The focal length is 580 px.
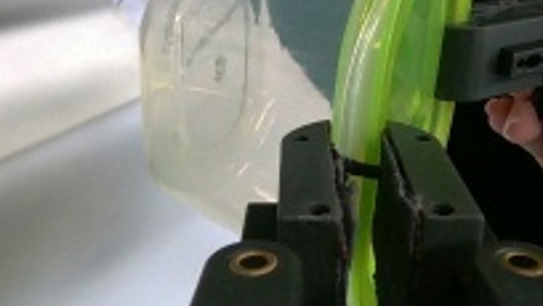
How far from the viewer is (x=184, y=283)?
362mm

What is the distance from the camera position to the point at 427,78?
0.565 ft

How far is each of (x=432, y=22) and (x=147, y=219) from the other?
256 mm

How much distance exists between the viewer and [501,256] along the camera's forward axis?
0.233 ft

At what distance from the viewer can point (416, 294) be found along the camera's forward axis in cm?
7.7

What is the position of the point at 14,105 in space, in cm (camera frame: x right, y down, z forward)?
(-14.7, -2.8, 34.1)

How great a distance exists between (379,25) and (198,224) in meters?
0.310

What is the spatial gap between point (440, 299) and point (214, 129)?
0.102 m

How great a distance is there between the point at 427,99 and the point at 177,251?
0.238 m

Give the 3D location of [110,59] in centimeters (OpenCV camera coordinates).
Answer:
(-11.2, -6.5, 41.0)

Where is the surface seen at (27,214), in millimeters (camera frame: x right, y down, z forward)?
(-133, 34, 324)

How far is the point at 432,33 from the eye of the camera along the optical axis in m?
0.166

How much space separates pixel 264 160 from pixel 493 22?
8.1 cm

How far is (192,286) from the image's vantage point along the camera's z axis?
0.365 meters

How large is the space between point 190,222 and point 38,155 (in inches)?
4.10

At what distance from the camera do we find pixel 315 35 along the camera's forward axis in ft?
0.454

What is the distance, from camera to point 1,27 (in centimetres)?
36.5

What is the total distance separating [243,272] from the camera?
69 mm
